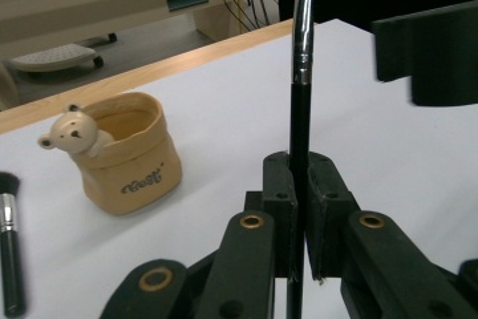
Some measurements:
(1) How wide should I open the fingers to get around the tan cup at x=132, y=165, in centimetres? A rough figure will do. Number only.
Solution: 9
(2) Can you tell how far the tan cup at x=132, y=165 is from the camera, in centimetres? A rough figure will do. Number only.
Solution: 22
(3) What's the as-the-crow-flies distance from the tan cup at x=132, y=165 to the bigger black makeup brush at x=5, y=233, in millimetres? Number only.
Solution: 121
